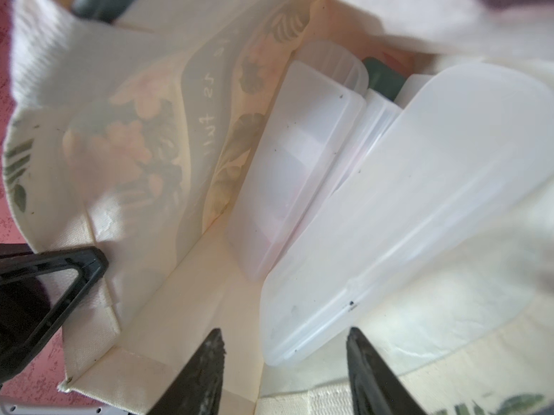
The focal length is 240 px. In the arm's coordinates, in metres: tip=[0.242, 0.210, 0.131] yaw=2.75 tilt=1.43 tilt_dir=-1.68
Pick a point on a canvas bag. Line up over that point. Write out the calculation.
Canvas bag: at (106, 191)
Spot straight below the gripper: (476, 383)
Error right in the image ≈ -0.046 m
Error up in the image ≈ 0.080 m
Image right, in the arm's axes = (cos(yaw), sin(yaw)) = (cos(2.75), sin(2.75)) = (-0.924, 0.382)
Image up, in the arm's axes = (-sin(yaw), cos(yaw)) = (-0.382, -0.924)
Move = error right · image right + error up · image up = -0.046 · (-0.924, 0.382) + 0.080 · (-0.382, -0.924) = (0.012, -0.091) m
Goal = tip + move = (0.242, 0.210) + (0.012, -0.091) = (0.254, 0.119) m
Length of the move = √(0.012² + (-0.091)²) = 0.092 m
Lined up to begin with (within 0.02 m)? 0.092 ≥ 0.02, so no
